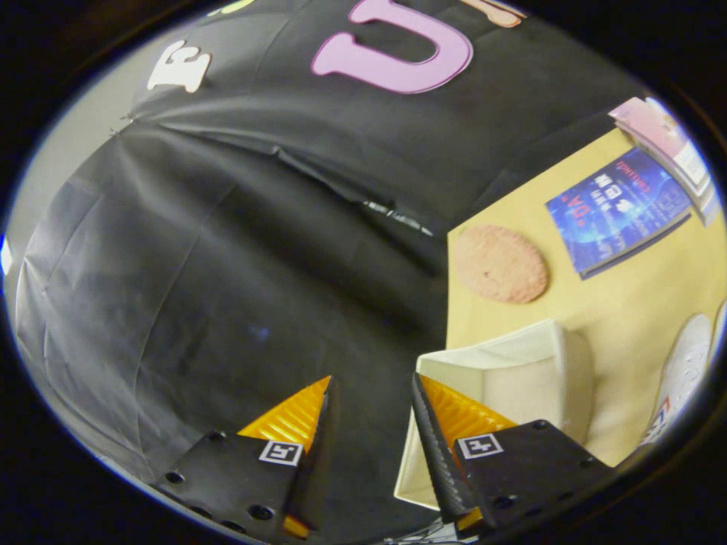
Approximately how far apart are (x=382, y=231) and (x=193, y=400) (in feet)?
2.25

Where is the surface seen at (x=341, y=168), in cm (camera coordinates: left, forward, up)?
(6.5, 64.0, 33.6)

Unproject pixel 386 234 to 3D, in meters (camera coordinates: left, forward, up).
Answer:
(-0.066, 0.704, 0.127)

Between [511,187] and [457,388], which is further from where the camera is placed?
[511,187]

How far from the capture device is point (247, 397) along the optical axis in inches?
15.77

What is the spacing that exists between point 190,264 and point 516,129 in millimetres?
848

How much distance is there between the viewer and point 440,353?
0.28 m

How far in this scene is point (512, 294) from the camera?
1.069ft

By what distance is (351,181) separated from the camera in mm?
670

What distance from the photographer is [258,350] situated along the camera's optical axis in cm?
45.5

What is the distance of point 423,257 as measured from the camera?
28.81 inches

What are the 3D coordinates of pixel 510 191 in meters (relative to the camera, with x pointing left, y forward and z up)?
(-0.408, 0.578, 0.267)

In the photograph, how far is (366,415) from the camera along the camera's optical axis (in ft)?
1.64

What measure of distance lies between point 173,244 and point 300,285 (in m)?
0.34

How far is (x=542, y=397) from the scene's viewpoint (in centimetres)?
23.7

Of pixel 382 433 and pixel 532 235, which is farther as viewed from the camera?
pixel 382 433

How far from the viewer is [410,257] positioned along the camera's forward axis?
70.9cm

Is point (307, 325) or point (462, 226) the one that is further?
point (462, 226)

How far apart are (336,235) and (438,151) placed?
368 millimetres

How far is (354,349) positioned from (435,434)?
49.3 cm

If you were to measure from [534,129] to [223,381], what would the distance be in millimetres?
959

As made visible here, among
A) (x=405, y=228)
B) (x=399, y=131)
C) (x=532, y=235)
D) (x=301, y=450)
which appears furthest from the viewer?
(x=405, y=228)

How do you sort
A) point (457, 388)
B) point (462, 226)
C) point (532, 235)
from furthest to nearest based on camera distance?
1. point (462, 226)
2. point (532, 235)
3. point (457, 388)
